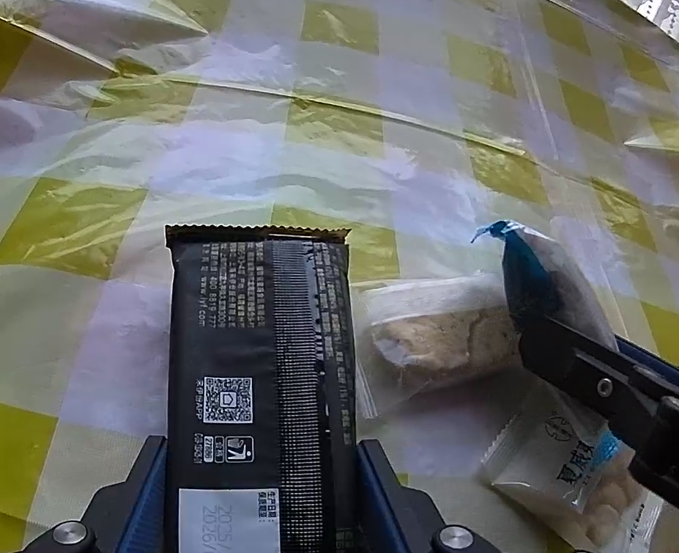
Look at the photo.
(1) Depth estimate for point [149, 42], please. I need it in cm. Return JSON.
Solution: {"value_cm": 25.3}
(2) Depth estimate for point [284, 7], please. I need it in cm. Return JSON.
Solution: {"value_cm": 30.1}
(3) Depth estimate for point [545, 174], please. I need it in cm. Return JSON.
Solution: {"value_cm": 28.4}
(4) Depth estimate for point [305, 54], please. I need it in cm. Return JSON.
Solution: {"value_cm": 28.4}
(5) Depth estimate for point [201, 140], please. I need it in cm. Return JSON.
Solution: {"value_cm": 21.9}
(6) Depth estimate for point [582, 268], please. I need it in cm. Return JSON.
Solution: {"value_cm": 23.5}
